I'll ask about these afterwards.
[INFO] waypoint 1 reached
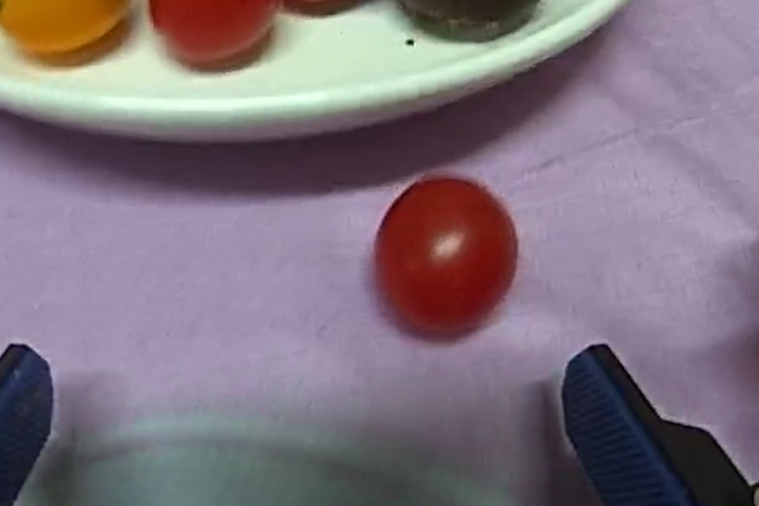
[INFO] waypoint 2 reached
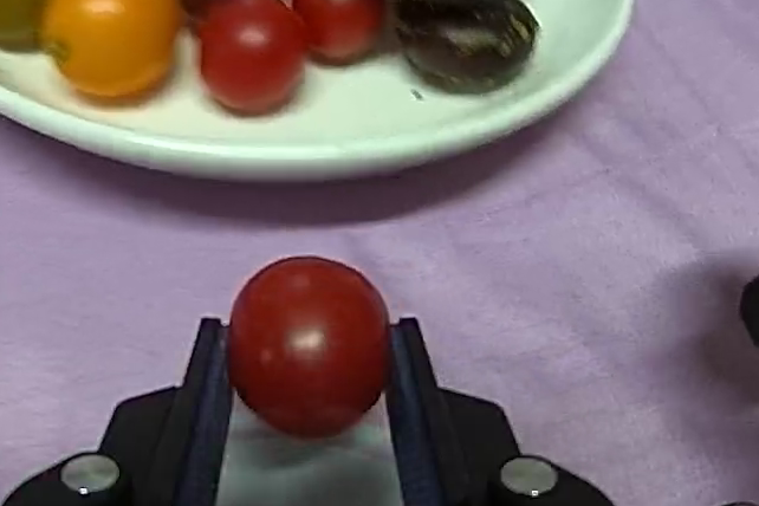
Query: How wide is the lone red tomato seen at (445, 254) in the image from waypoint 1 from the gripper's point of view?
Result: I'd say 28 millimetres.
